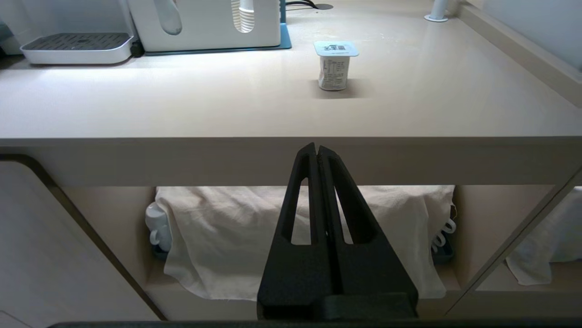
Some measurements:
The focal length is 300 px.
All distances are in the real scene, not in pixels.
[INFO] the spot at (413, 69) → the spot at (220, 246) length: 589 mm.
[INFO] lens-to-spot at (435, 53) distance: 584 mm.
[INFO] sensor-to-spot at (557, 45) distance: 514 mm.
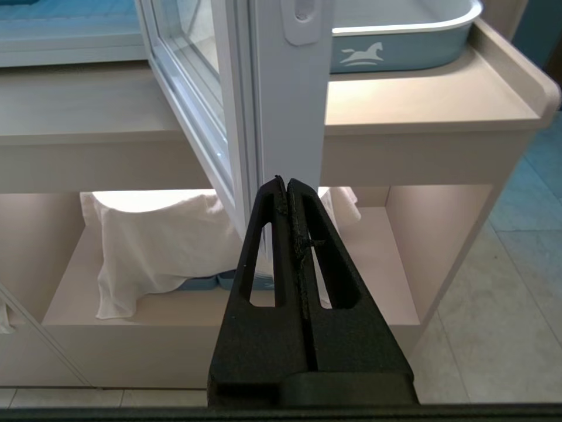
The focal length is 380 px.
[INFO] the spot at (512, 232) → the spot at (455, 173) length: 1165 mm.
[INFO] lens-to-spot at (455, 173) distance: 518 mm.
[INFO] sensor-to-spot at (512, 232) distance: 1486 mm.
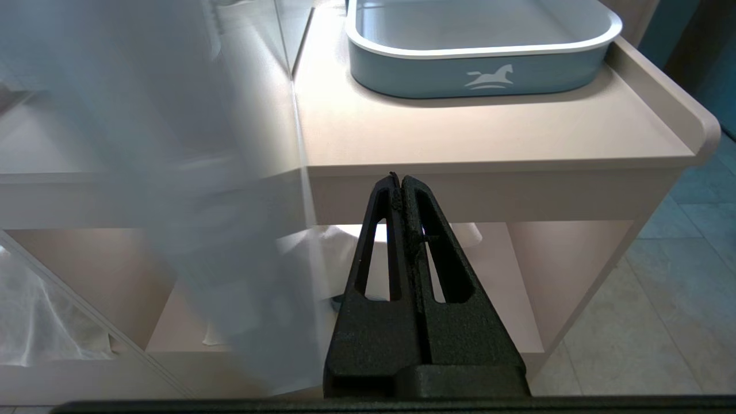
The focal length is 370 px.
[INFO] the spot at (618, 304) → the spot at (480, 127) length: 1127 mm.
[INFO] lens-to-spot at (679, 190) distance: 1494 mm.
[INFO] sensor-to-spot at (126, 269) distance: 726 mm.
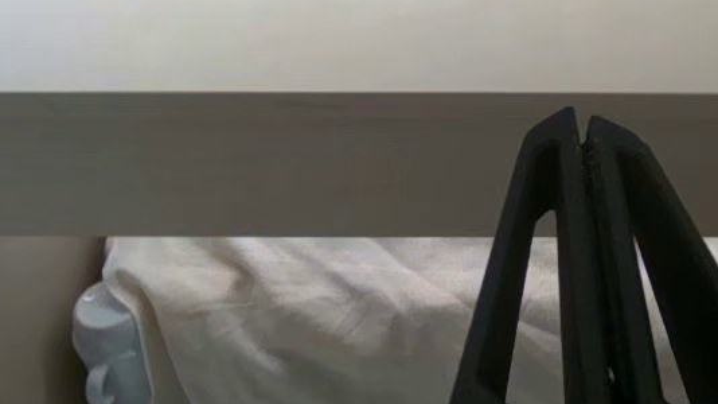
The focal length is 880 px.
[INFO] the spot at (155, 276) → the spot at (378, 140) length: 395 mm.
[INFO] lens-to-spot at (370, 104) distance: 398 mm.
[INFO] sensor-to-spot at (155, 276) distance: 756 mm.
